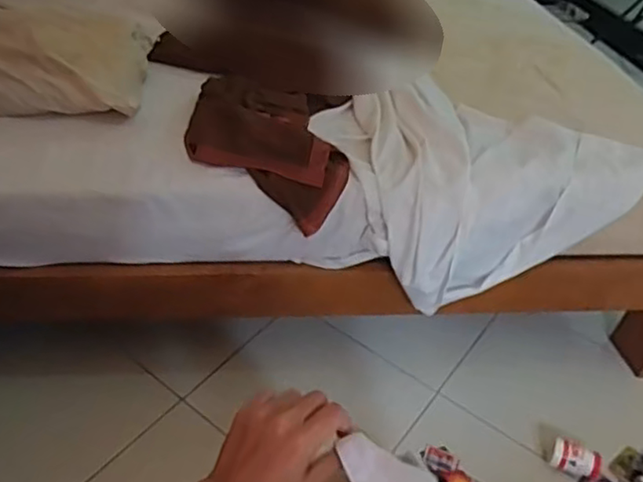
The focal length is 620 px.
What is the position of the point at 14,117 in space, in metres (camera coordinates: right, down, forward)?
(-0.625, -0.252, 1.188)

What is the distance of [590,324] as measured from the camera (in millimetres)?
1767

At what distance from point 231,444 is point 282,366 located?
993 millimetres

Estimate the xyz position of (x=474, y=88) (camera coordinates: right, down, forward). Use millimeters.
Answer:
(353, -362, 1529)

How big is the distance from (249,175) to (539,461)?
86.2cm

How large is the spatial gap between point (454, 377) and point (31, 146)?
1.069 meters

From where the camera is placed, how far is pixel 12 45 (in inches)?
45.48

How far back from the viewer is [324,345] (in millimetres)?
1512

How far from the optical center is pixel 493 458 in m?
1.388

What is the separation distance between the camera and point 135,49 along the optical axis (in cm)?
132.6

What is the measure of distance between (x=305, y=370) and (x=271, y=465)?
1021 mm

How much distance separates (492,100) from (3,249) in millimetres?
1114

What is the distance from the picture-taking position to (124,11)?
1.814 meters

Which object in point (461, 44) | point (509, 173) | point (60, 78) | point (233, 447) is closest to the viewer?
point (233, 447)

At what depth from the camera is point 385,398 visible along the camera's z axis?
4.741 feet

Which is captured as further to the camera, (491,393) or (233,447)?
(491,393)

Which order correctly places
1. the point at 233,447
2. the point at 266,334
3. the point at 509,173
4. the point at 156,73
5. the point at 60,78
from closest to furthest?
the point at 233,447
the point at 60,78
the point at 509,173
the point at 156,73
the point at 266,334

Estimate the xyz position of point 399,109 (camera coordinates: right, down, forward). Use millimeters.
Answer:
(158, -278, 1342)

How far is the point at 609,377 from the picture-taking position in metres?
1.633

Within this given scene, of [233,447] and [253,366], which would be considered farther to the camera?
[253,366]

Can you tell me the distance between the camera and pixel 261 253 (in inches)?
46.19

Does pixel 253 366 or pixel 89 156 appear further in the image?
pixel 253 366

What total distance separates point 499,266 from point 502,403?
405 mm
